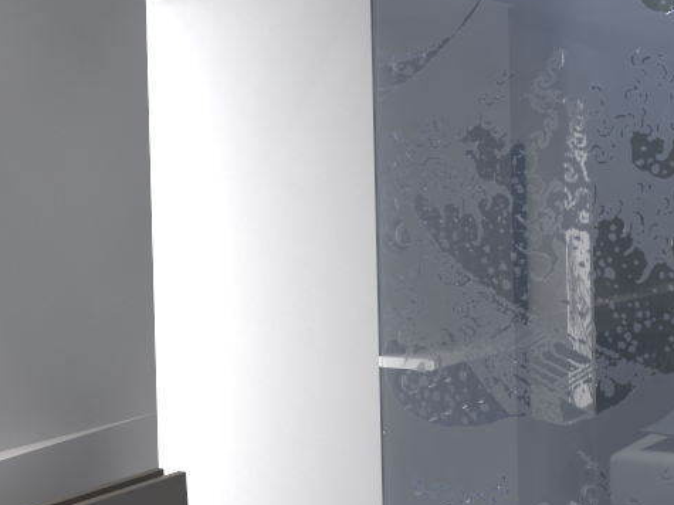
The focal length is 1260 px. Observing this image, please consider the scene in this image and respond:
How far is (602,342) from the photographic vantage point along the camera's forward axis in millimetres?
3247

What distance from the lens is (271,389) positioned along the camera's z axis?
387 centimetres

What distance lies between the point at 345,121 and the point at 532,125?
0.60m

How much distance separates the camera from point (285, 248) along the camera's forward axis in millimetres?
3804

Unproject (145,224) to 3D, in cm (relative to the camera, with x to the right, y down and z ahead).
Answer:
(-43, -6, 280)

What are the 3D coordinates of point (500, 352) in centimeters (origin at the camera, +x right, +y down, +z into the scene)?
(44, 27, 341)

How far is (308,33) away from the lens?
3.71 metres

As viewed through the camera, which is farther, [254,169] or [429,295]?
[254,169]

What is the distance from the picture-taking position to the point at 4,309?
247 cm

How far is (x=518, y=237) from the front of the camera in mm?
3358

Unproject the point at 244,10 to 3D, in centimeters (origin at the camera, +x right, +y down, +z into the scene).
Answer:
(-28, -74, 383)

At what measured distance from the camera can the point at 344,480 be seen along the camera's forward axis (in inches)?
147

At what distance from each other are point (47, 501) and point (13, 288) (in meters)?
0.43

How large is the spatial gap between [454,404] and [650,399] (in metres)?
0.56

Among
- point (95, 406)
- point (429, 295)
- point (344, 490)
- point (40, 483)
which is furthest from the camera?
point (344, 490)

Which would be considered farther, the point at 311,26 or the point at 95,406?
the point at 311,26

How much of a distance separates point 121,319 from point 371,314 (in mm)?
1072

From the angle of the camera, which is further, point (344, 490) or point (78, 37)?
point (344, 490)

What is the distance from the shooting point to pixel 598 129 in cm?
322

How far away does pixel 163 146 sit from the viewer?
405cm

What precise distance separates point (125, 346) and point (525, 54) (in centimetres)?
133

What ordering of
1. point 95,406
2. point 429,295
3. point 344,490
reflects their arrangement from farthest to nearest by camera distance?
point 344,490, point 429,295, point 95,406

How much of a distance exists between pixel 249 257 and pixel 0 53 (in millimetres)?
1543
